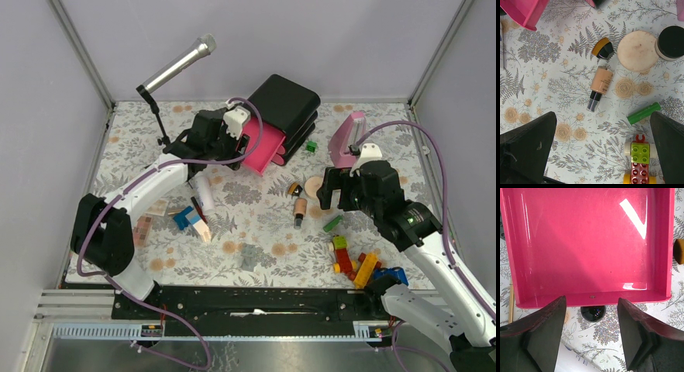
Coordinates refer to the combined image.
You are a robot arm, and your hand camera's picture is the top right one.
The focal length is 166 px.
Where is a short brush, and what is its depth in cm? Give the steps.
Pixel: (603, 48)
Edges: (598, 58), (610, 41)
Span in the image = sqrt((610 - 598)**2 + (58 - 41)**2) = 21 px
Physical span ~ 4.3 cm
Distance from the camera = focal length * physical span / span in the image = 166 * 4.3 / 21 = 34.0 cm
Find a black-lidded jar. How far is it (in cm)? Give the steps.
Pixel: (673, 42)
Edges: (666, 27), (681, 56)
Span in the image = sqrt((681 - 666)**2 + (56 - 27)**2) = 33 px
Physical span ~ 6.2 cm
Distance from the camera = focal length * physical span / span in the image = 166 * 6.2 / 33 = 31.2 cm
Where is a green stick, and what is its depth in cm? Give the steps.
Pixel: (643, 113)
Edges: (628, 121), (660, 105)
Span in the image = sqrt((660 - 628)**2 + (121 - 105)**2) = 36 px
Physical span ~ 6.9 cm
Distance from the camera = focal length * physical span / span in the image = 166 * 6.9 / 36 = 31.8 cm
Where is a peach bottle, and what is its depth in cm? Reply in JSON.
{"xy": [600, 85], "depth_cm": 33.3}
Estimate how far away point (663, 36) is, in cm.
31.3
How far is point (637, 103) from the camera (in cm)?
34.9
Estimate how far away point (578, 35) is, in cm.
39.1
